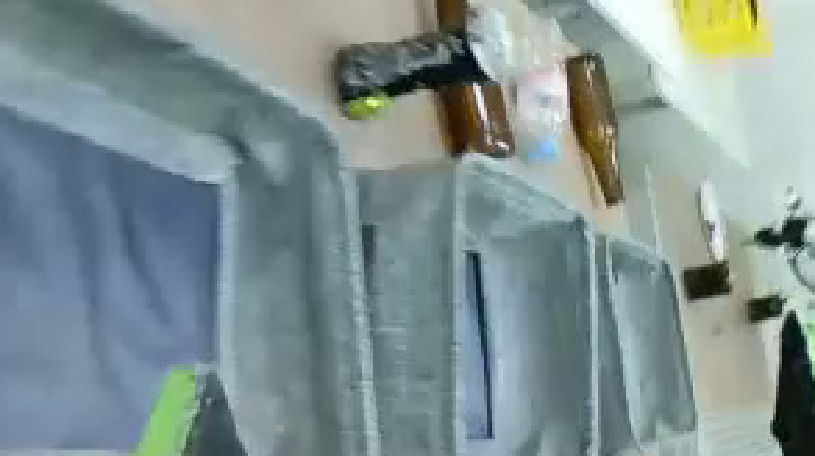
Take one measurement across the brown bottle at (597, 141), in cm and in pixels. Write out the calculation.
Real size ≈ 19.2 cm
Edge pixels: (582, 54), (608, 205)
Size in pixels = sqrt((608 - 582)^2 + (205 - 54)^2) = 153 px
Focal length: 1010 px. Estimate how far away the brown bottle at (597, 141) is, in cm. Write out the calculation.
Distance = focal length * real size / size in pixels = 1010 * 19.2 / 153 = 126.7 cm
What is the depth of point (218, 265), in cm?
55.5
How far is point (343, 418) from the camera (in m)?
0.530
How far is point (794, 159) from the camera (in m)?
3.711
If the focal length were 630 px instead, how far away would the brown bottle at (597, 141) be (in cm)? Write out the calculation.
Distance = focal length * real size / size in pixels = 630 * 19.2 / 153 = 79.1 cm
